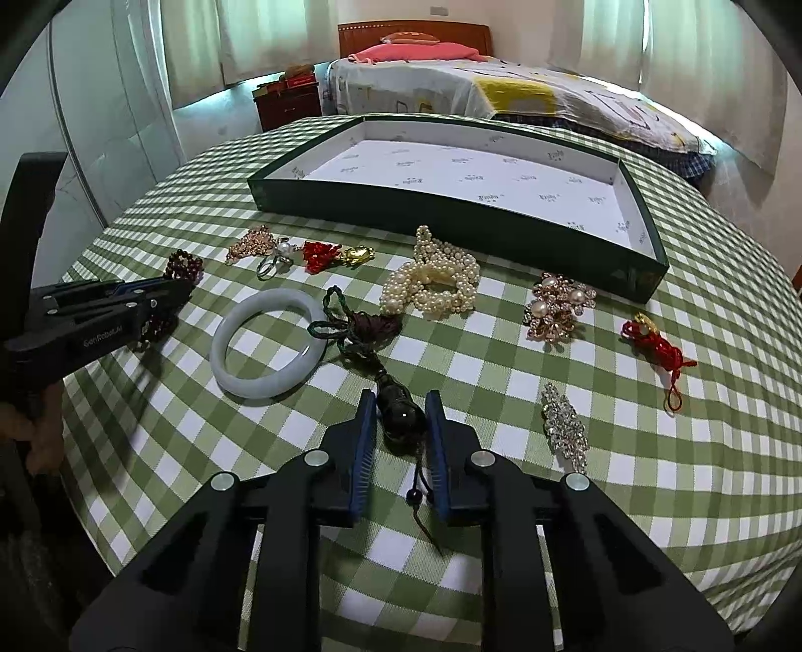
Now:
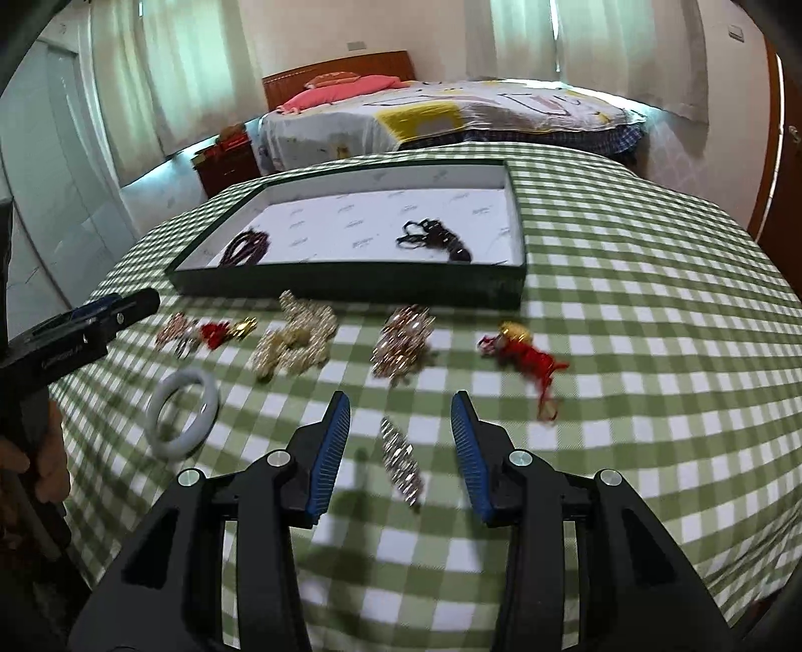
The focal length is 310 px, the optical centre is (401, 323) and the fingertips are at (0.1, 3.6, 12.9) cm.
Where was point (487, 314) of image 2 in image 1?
[620, 301]
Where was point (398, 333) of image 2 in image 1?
[557, 299]
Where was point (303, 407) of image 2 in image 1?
[449, 358]
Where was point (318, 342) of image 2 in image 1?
[464, 288]
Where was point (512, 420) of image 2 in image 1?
[644, 405]
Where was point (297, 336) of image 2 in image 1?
[434, 277]
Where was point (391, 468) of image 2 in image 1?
[558, 438]
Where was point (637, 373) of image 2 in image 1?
[724, 386]
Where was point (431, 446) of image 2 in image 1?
[587, 418]
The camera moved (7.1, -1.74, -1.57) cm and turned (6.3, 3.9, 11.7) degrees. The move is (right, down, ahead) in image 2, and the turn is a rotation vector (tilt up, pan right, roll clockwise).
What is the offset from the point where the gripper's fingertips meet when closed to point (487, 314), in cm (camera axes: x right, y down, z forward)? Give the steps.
In image 1: (620, 301)
Lens distortion: too large to triangulate
Estimated depth ≈ 18.8 cm
Right of the camera ≈ 5.4 cm
Down from the camera ≈ -0.6 cm
From the fingertips = (right, down, depth) - fingertips = (5.4, -0.6, 18.8) - (0.1, 3.6, 12.9) = (5.3, -4.2, 5.9) cm
Would the fingertips close on that exact spot? no
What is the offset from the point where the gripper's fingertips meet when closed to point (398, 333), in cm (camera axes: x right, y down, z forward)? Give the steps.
In image 1: (557, 299)
Lens distortion: too large to triangulate
Estimated depth ≈ 17.1 cm
Right of the camera = (x - centre x) × depth / focal length = (398 - 401) × 17.1 / 310 = -0.2 cm
Down from the camera = (y - centre y) × depth / focal length = (333 - 323) × 17.1 / 310 = 0.6 cm
From the fingertips = (right, down, depth) - fingertips = (-0.2, 0.6, 17.1) - (0.1, 3.6, 12.9) = (-0.3, -3.0, 4.2) cm
Would the fingertips close on that exact spot? no
